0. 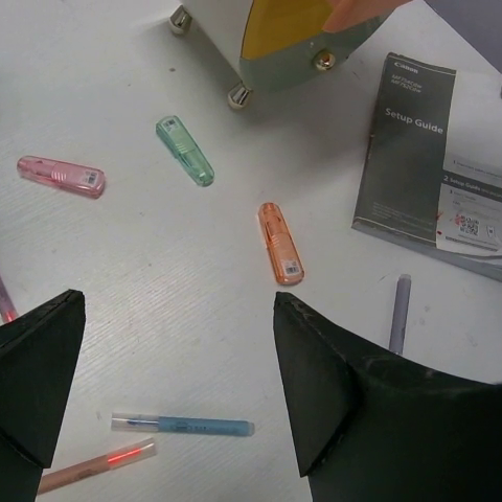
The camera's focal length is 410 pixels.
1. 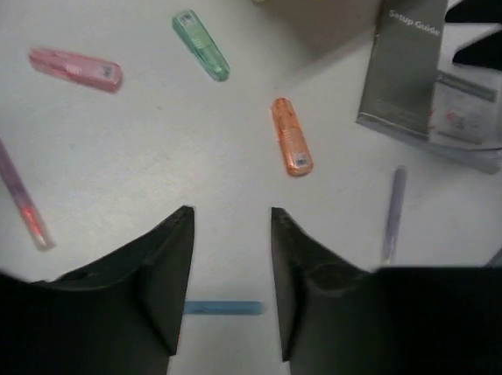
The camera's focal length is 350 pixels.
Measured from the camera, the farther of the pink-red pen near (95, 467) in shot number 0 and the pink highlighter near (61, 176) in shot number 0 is the pink highlighter.
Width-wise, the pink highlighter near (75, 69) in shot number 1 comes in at 1.1 in.
